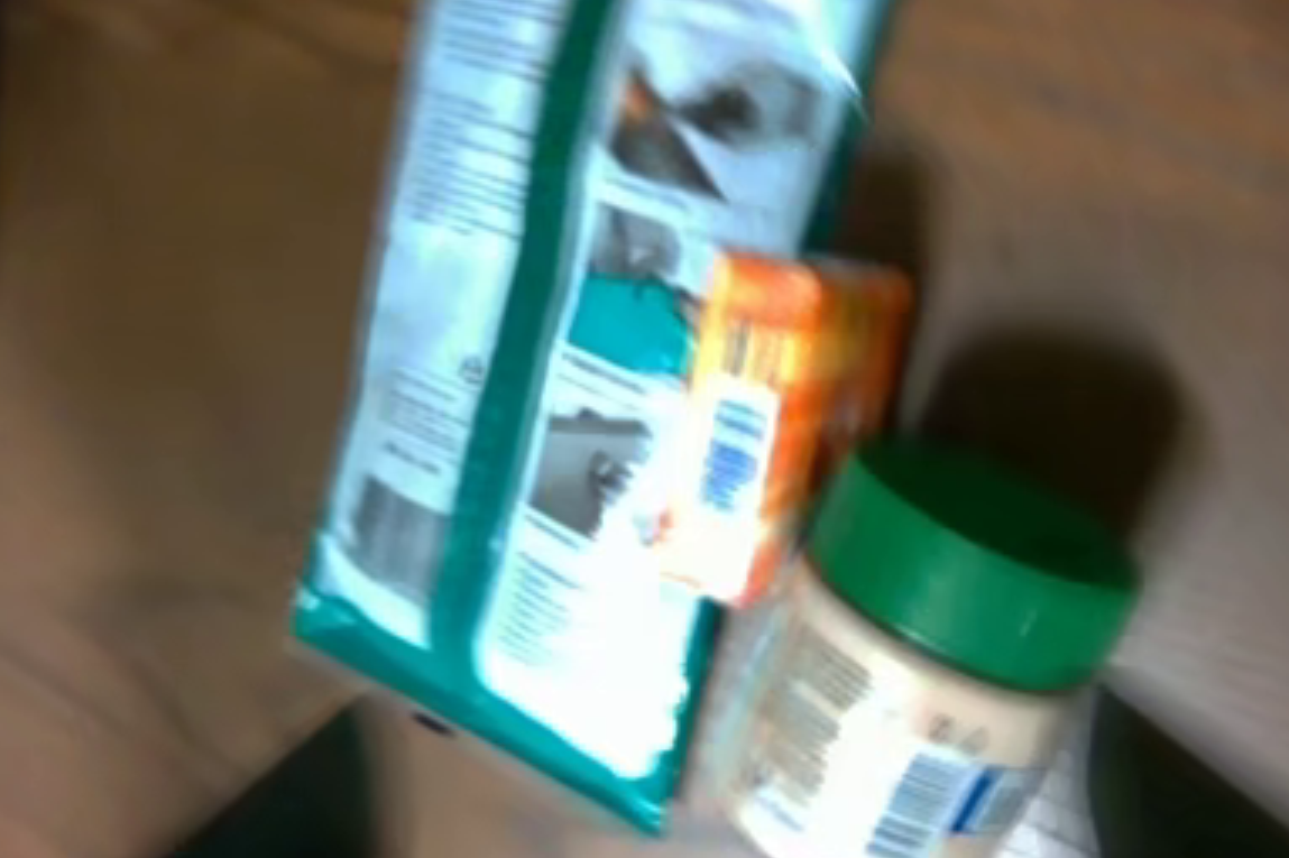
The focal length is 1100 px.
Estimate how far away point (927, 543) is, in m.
0.203
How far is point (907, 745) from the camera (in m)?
0.207
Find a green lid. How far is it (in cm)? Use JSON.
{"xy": [964, 560], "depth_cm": 20.1}
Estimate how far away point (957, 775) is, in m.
0.208
